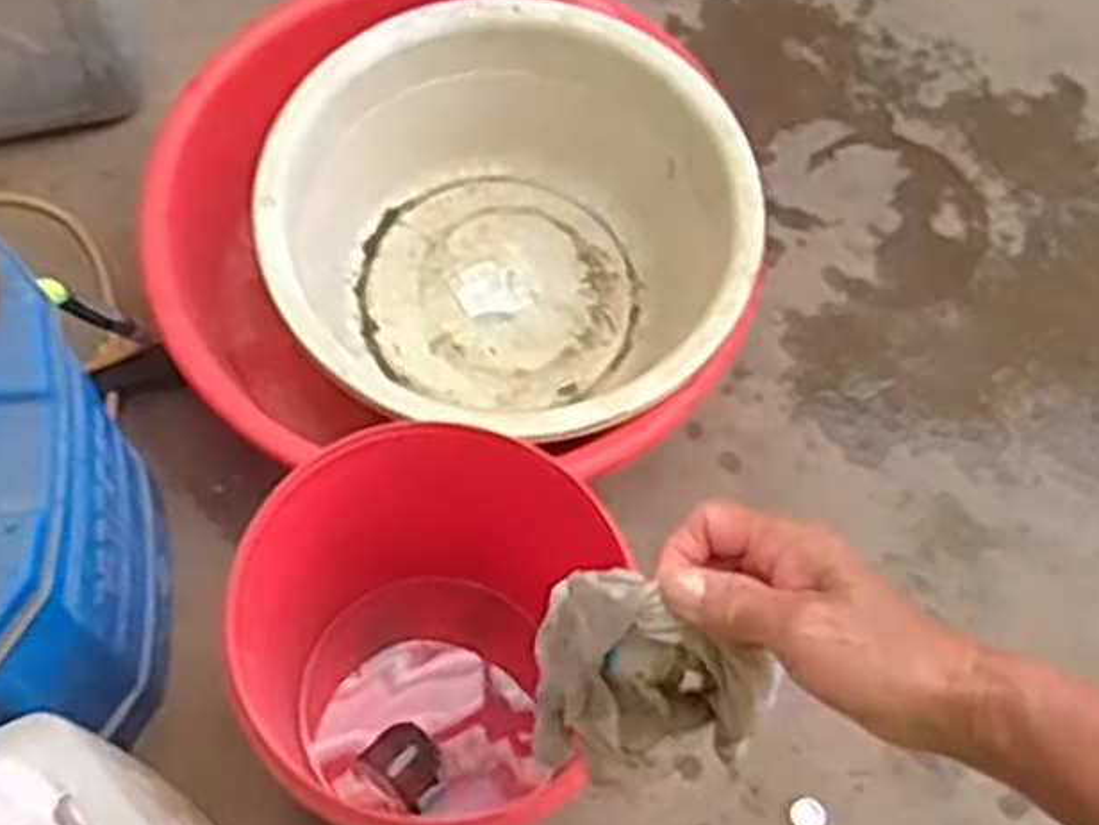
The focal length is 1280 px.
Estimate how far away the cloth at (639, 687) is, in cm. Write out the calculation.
Endpoints: (537, 673), (776, 673)
True size ≈ 10.0 cm
Apparent size = 776 - 537 = 239 px
Distance = focal length × true size / apparent size = 1280 × 10.0 / 239 = 53.6 cm
